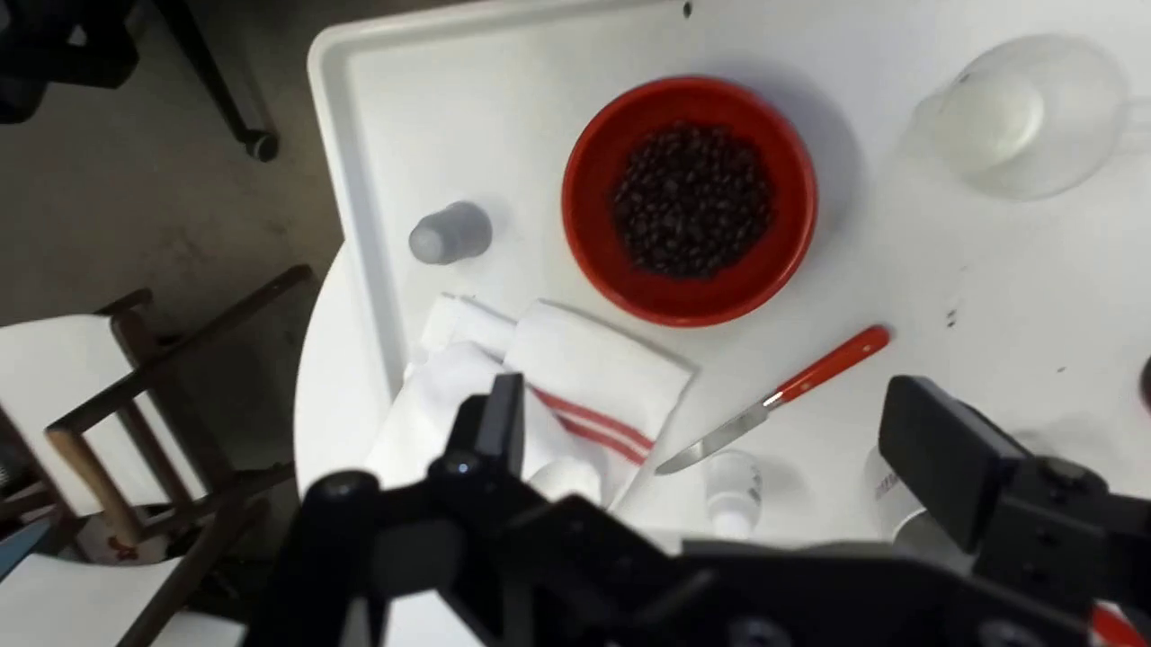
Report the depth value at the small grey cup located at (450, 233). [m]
0.48 metres

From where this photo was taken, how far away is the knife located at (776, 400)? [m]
0.50 metres

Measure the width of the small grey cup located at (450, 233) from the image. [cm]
4 centimetres

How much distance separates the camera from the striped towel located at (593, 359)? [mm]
530 millimetres

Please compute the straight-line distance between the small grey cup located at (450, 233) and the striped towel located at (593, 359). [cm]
15 centimetres

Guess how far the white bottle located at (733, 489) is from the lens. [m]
0.50 metres

